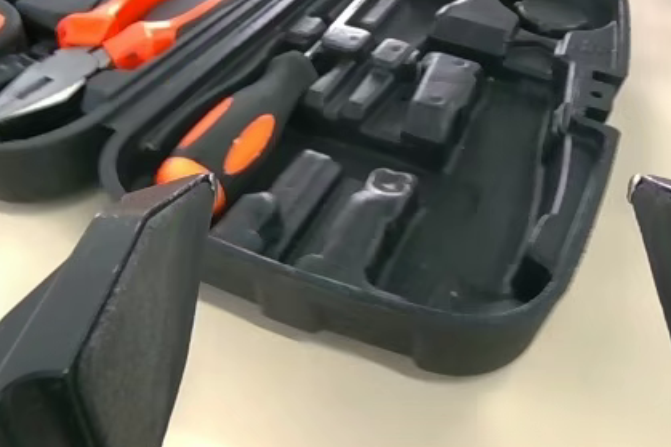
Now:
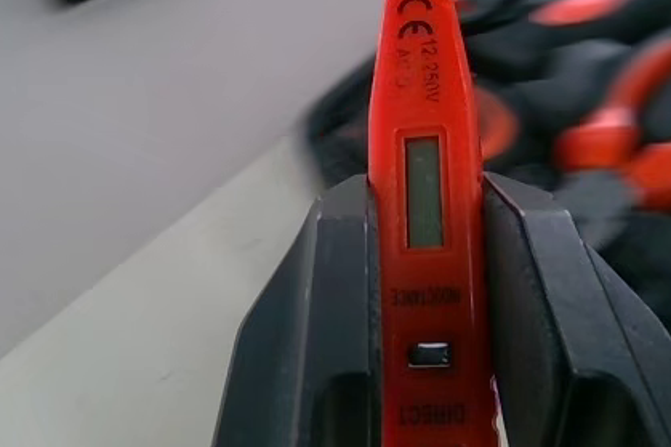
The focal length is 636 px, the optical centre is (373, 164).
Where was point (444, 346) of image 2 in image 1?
moved
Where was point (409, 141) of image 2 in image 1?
moved
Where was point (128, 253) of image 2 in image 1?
out of view
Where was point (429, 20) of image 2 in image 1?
moved
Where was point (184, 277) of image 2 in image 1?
out of view
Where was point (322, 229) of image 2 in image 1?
on the gripper
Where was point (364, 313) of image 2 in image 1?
on the gripper
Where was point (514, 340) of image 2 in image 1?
on the gripper
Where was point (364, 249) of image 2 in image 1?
on the gripper
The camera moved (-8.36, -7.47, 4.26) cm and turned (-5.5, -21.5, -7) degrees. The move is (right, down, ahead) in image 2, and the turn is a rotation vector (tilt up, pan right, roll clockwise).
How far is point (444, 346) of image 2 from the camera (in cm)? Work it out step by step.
In image 1: it moved, so can't triangulate
Depth by eye ≈ 8.2 cm
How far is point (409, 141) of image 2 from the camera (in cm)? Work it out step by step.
In image 1: it moved, so can't triangulate
Depth by eye ≈ 9.0 cm
